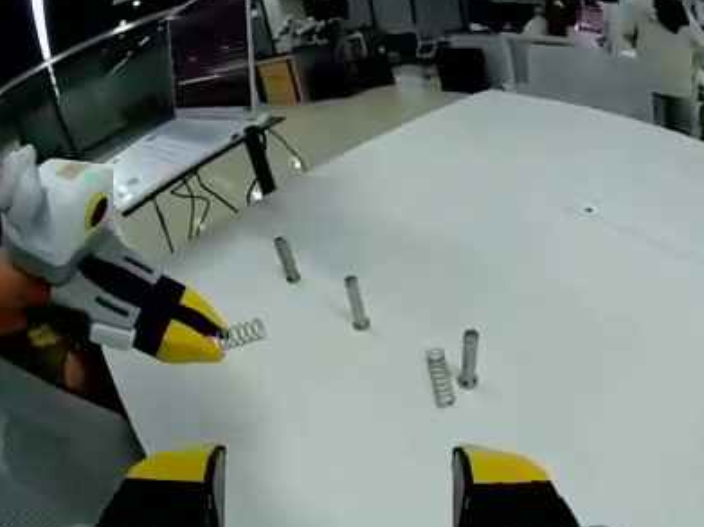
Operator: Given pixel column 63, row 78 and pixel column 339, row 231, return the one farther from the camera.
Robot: pixel column 63, row 78
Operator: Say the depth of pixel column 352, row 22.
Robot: approx. 4.85 meters
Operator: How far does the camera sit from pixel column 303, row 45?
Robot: approx. 4.67 meters
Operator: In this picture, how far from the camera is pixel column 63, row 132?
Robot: approx. 4.28 meters
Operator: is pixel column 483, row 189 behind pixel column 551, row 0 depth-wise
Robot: no
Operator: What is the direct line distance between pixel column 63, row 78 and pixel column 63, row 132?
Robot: approx. 0.86 meters
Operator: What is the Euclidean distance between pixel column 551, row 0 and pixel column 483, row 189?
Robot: approx. 1.64 meters
